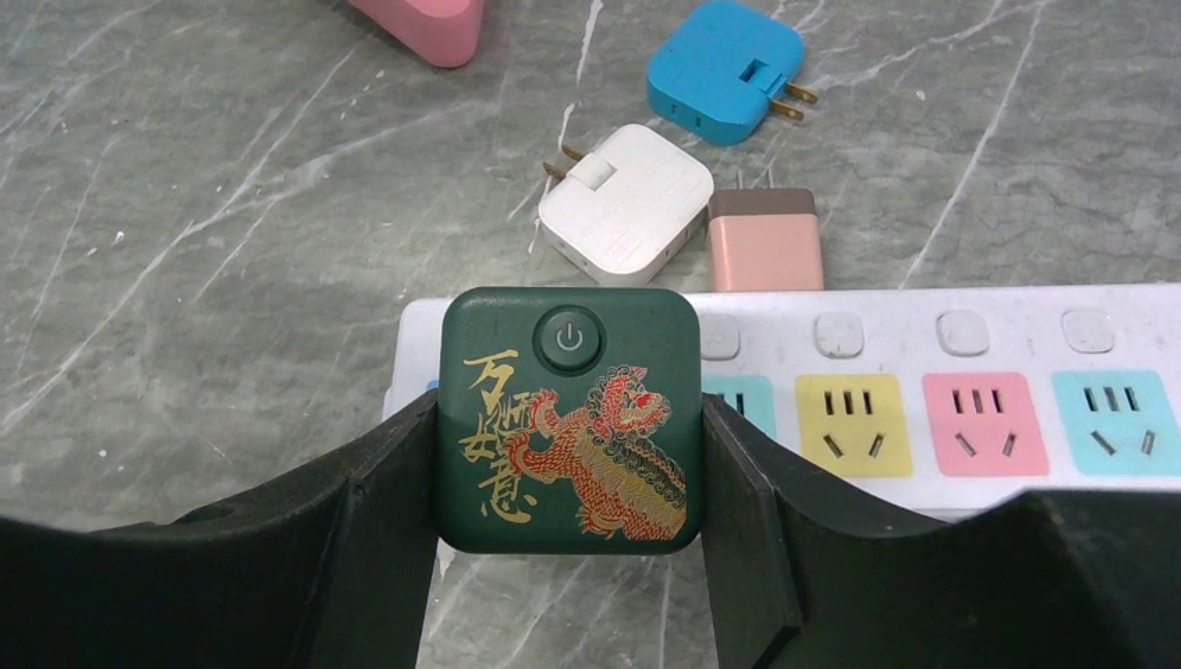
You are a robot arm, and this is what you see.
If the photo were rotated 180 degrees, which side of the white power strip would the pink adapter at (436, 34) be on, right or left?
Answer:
right
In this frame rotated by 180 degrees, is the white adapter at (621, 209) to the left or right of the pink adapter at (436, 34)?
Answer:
left
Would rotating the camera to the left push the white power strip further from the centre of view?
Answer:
yes
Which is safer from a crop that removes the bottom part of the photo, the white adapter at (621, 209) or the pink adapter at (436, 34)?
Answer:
the pink adapter
